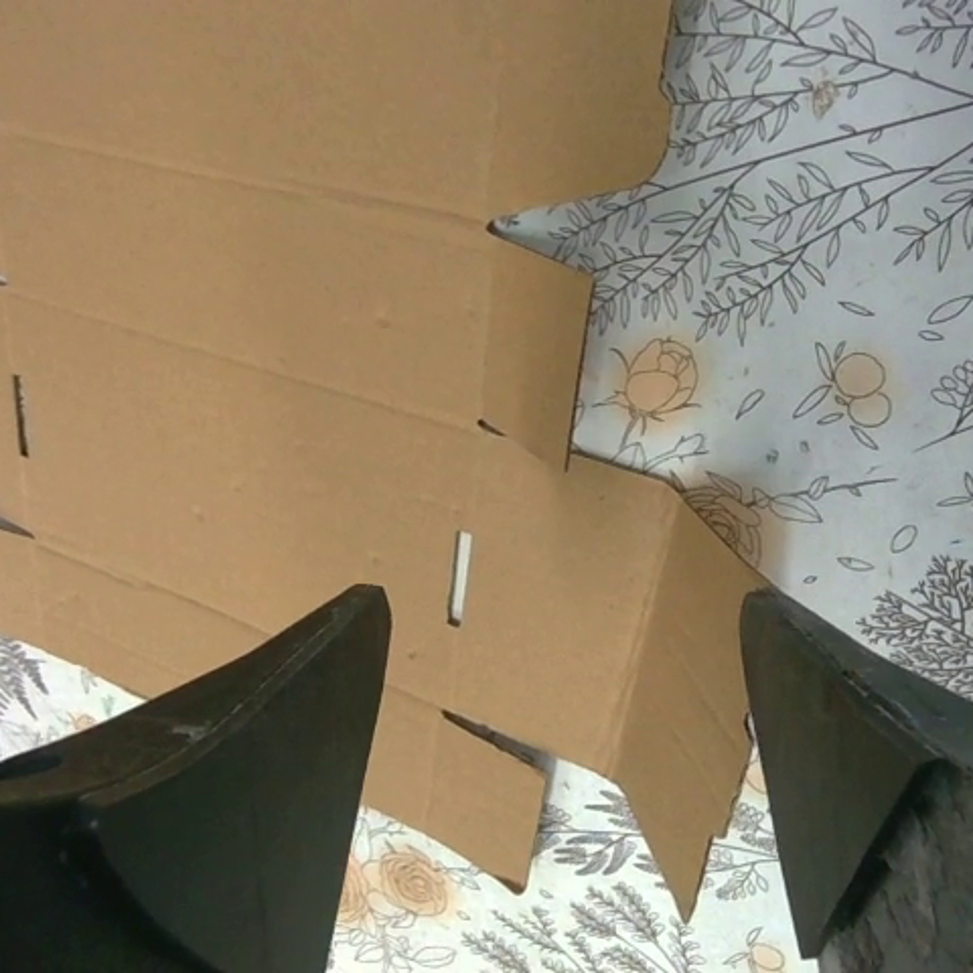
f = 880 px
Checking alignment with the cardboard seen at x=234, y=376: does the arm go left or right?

Left

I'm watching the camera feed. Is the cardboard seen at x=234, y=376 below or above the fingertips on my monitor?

Above

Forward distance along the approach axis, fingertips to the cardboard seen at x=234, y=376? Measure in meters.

0.109m

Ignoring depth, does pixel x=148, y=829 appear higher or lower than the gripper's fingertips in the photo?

Lower

